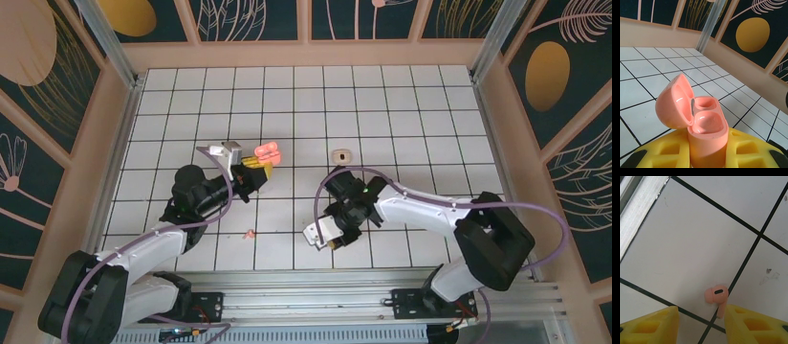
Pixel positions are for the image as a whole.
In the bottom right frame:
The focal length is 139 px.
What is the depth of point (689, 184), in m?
0.122
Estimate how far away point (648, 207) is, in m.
0.117
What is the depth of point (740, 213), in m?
0.131
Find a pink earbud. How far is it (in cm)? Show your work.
Pixel: (716, 295)
Edge pixels: (704, 298), (726, 302)
Span in pixels = √((726 − 704)² + (302 − 298)²) = 22 px
Physical span ≈ 2.1 cm
Depth = focal length × physical span / span in pixels = 139 × 2.1 / 22 = 13.3 cm
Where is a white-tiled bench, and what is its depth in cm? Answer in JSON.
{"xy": [690, 239], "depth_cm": 12.5}
